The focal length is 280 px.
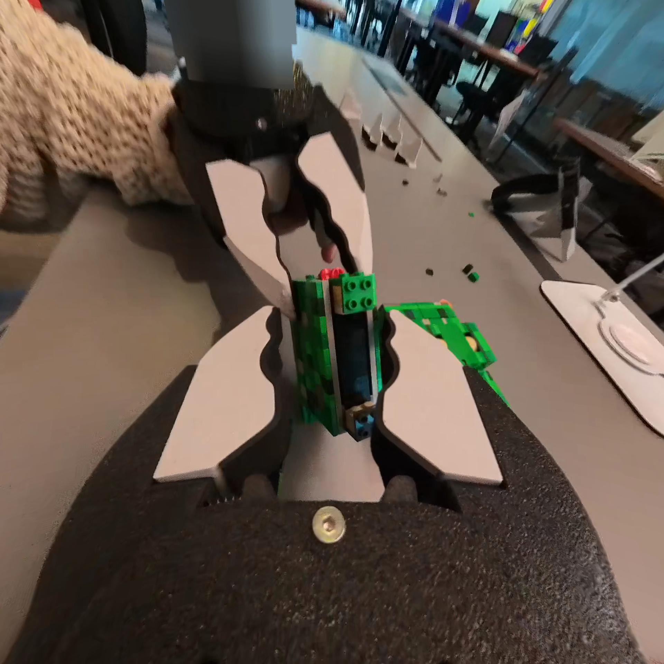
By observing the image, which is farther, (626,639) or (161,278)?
(161,278)

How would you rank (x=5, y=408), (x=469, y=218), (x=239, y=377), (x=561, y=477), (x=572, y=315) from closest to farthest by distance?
(x=561, y=477)
(x=239, y=377)
(x=5, y=408)
(x=572, y=315)
(x=469, y=218)

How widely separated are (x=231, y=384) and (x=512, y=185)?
590 mm

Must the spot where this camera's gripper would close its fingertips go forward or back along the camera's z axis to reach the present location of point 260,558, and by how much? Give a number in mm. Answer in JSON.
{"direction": "back", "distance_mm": 98}

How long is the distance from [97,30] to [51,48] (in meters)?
0.450

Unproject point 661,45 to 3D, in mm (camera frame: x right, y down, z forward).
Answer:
(3457, -3010, 2927)

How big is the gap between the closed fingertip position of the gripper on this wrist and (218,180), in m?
0.093

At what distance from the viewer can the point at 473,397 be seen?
8.0 centimetres

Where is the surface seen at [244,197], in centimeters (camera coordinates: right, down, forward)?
(-4.6, -7.1, 14.8)

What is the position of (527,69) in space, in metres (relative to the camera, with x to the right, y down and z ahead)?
(1.631, -2.194, 2.327)

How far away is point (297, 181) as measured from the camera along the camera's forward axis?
162 mm

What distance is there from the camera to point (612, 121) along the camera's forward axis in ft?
10.881

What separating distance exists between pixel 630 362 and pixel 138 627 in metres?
0.495

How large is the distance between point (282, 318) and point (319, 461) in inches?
4.54

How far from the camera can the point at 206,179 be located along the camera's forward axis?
0.146 m

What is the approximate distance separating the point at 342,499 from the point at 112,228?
283 millimetres

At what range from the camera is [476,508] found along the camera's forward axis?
0.182 ft

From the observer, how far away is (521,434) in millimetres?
70

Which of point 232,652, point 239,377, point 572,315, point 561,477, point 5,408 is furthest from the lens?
point 572,315

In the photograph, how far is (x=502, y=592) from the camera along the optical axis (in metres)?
0.042

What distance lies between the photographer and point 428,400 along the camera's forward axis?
0.259 feet

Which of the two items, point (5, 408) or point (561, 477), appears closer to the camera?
point (561, 477)

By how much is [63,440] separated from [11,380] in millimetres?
49

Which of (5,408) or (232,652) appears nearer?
(232,652)

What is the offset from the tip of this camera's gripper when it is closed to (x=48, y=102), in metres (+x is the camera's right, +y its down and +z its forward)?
(-0.214, -0.163, 0.067)

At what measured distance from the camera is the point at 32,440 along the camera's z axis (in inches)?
5.71

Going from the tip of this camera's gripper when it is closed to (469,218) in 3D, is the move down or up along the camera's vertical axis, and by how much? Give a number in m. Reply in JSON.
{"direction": "up", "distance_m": 0.180}
